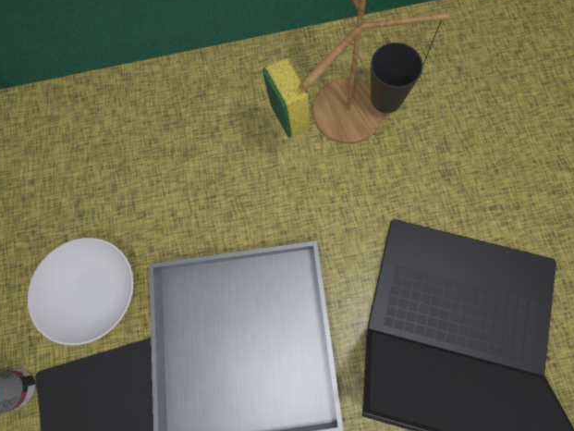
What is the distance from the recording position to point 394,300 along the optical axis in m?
0.728

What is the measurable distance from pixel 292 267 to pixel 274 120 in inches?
12.26

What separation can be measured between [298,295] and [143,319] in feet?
0.946

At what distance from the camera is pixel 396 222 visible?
2.501 ft

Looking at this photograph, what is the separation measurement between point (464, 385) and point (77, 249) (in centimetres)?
71.6

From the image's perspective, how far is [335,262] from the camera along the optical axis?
2.514ft

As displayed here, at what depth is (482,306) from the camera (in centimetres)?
71.1

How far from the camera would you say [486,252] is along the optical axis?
0.735 m

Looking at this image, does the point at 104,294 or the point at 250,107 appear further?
the point at 250,107

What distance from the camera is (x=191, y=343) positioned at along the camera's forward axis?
0.751m

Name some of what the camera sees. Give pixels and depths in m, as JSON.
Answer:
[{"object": "tray", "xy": [240, 350], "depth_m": 0.740}, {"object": "sponge", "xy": [287, 97], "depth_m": 0.547}, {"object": "laptop", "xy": [468, 349], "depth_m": 0.698}]

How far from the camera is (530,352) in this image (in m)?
0.686

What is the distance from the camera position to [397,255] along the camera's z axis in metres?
0.747

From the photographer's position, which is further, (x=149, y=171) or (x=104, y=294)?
(x=149, y=171)

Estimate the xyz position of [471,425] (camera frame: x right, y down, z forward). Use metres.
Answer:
(0.257, 0.292, 0.549)

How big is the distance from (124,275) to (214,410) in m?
0.294

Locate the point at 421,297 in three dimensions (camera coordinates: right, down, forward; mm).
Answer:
(246, 149, 726)
